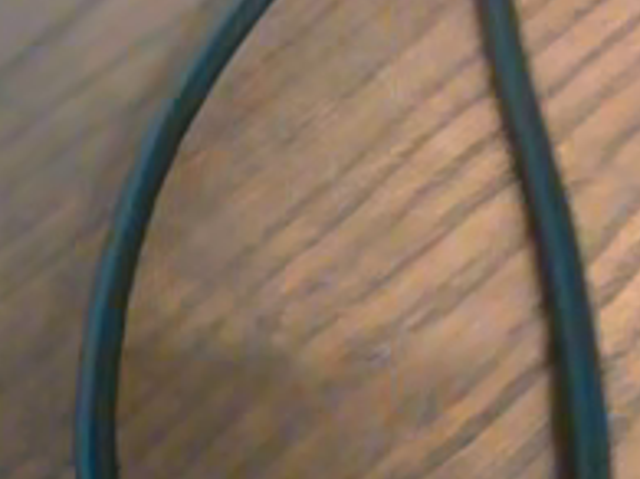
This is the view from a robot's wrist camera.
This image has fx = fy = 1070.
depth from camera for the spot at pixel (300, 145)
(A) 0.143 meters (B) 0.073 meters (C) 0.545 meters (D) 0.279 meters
(A) 0.143 meters

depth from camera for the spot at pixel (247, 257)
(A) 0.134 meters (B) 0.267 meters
(A) 0.134 meters

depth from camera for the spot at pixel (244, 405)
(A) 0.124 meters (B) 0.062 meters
(A) 0.124 meters

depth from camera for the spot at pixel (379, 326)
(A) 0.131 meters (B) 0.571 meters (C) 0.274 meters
(A) 0.131 meters

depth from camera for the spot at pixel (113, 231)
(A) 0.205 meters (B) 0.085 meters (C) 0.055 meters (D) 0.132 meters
(D) 0.132 meters

